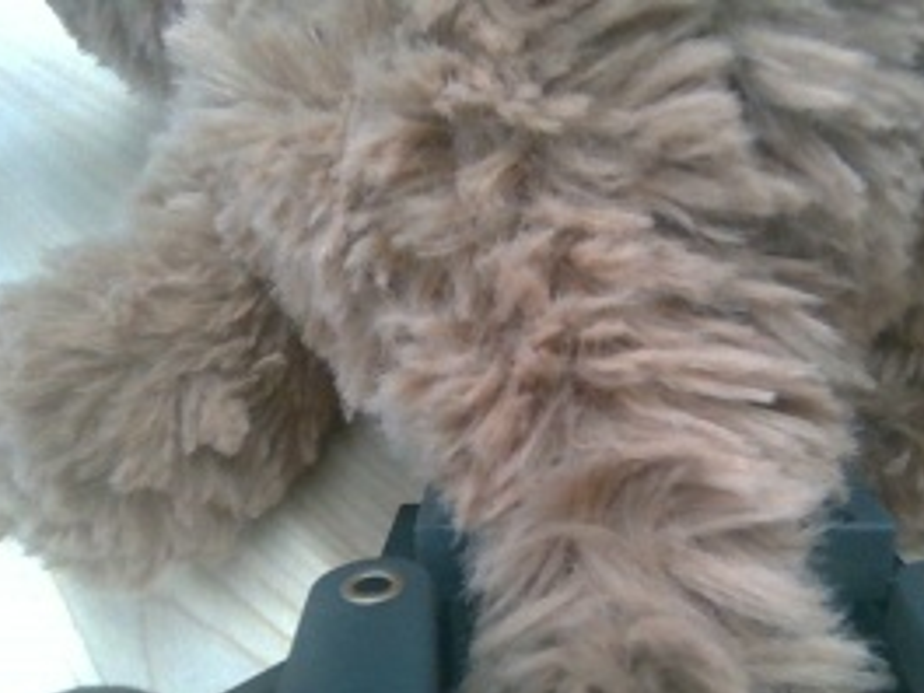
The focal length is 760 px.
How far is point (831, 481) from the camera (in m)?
0.073
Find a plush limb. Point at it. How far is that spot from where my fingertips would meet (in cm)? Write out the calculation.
Where the fingertips would meet: at (615, 463), depth ≈ 11.2 cm
Plush limb: at (141, 393), depth ≈ 9.9 cm
Forward = object depth − fingertip depth = 9.9 − 11.2 = -1.3 cm
Right of the fingertips ≈ -6.3 cm
Down from the fingertips ≈ -1.0 cm
Straight-line distance = √(forward² + right² + down²) = √((-1.3)² + (-6.3)² + (-1.0)²) = 6.5 cm
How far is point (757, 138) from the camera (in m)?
0.071
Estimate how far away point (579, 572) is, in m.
0.069
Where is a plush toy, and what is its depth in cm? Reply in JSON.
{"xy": [694, 253], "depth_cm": 7.3}
